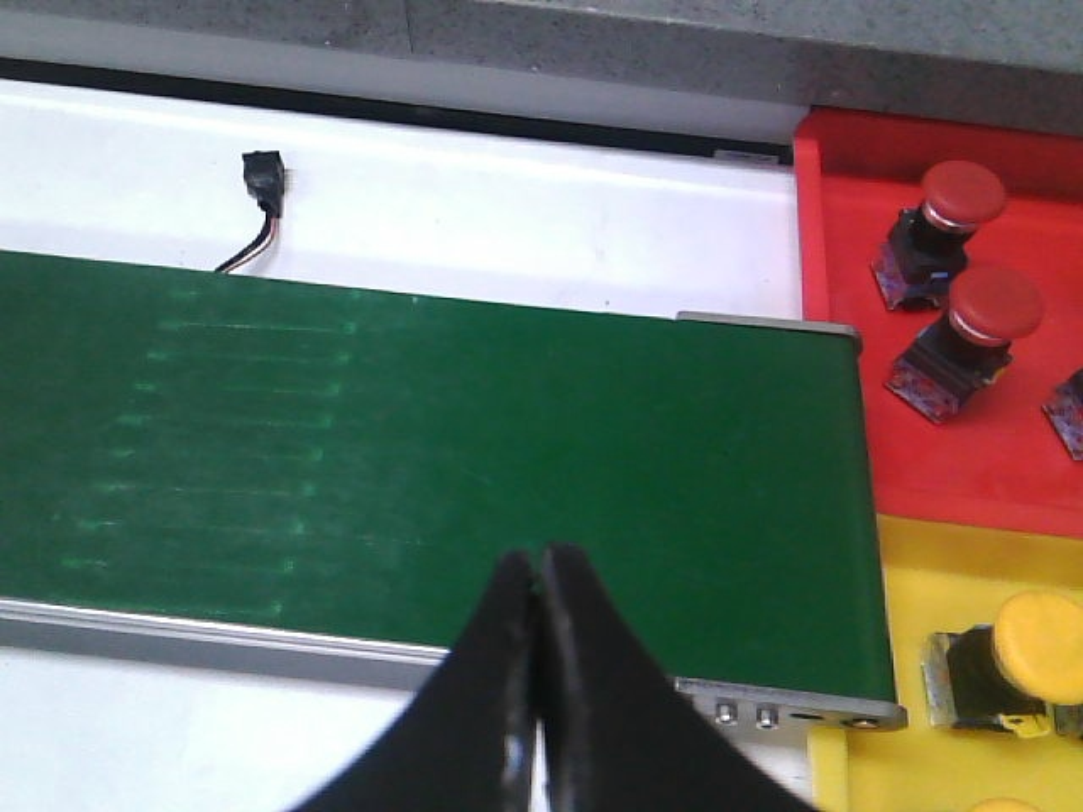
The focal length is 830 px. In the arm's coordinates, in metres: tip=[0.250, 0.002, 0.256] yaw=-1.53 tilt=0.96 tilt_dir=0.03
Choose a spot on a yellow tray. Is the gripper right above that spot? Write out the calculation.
Yellow tray: at (950, 574)
Spot straight below the gripper: (552, 805)
Error right in the picture ≈ 0.176 m
Error up in the picture ≈ 0.098 m
Picture right, in the arm's axes = (cos(yaw), sin(yaw)) = (cos(-1.53), sin(-1.53)) = (0.041, -0.999)
Picture up, in the arm's axes = (-sin(yaw), cos(yaw)) = (0.999, 0.041)
Move = error right × picture right + error up × picture up = 0.176 × (0.041, -0.999) + 0.098 × (0.999, 0.041) = (0.105, -0.172) m
Goal = tip + move = (0.250, 0.002) + (0.105, -0.172) = (0.355, -0.170) m
Distance to move = √(0.105² + (-0.172)²) = 0.202 m
Lined up (within 0.02 m)? 0.202 ≥ 0.02, so no
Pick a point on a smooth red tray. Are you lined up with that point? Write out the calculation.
Smooth red tray: at (994, 466)
Spot straight below the gripper: (552, 805)
Error right in the picture ≈ 0.212 m
Error up in the picture ≈ 0.151 m
Picture right, in the arm's axes = (cos(yaw), sin(yaw)) = (cos(-1.53), sin(-1.53)) = (0.041, -0.999)
Picture up, in the arm's axes = (-sin(yaw), cos(yaw)) = (0.999, 0.041)
Move = error right × picture right + error up × picture up = 0.212 × (0.041, -0.999) + 0.151 × (0.999, 0.041) = (0.160, -0.206) m
Goal = tip + move = (0.250, 0.002) + (0.160, -0.206) = (0.410, -0.204) m
Distance to move = √(0.160² + (-0.206)²) = 0.261 m
Lined up (within 0.02 m)? 0.261 ≥ 0.02, so no
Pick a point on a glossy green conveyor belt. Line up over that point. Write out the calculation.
Glossy green conveyor belt: at (288, 455)
Spot straight below the gripper: (552, 805)
Error right in the picture ≈ -0.098 m
Error up in the picture ≈ 0.119 m
Picture right, in the arm's axes = (cos(yaw), sin(yaw)) = (cos(-1.53), sin(-1.53)) = (0.041, -0.999)
Picture up, in the arm's axes = (-sin(yaw), cos(yaw)) = (0.999, 0.041)
Move = error right × picture right + error up × picture up = -0.098 × (0.041, -0.999) + 0.119 × (0.999, 0.041) = (0.115, 0.103) m
Goal = tip + move = (0.250, 0.002) + (0.115, 0.103) = (0.365, 0.105) m
Distance to move = √(0.115² + 0.103²) = 0.154 m
Lined up to begin with (within 0.02 m)? 0.154 ≥ 0.02, so no
